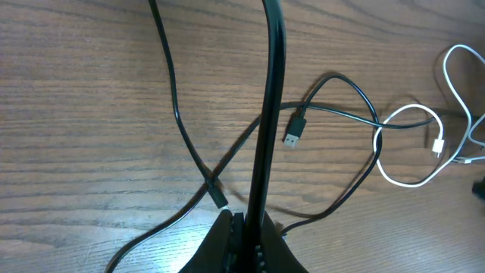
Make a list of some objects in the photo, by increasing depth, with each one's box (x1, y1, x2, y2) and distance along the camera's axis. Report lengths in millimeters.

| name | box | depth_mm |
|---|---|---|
| black USB cable | [105, 0, 434, 273] | 267 |
| white USB cable | [373, 104, 453, 187] | 341 |
| white USB cable | [443, 44, 485, 164] | 363 |

